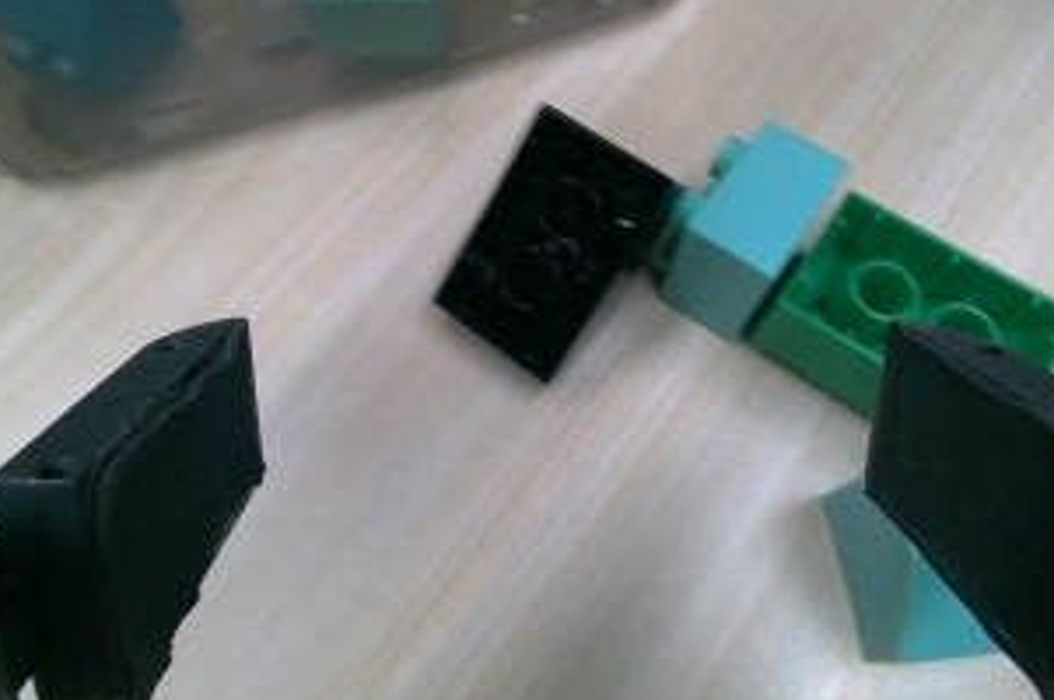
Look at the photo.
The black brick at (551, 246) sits 16 centimeters from the camera.
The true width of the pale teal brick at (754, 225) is 2 centimeters.
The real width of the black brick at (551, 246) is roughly 3 centimeters.
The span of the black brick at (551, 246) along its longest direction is 5 centimeters.
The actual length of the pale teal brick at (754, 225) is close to 4 centimeters.
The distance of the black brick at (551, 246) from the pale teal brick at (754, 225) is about 4 centimeters.
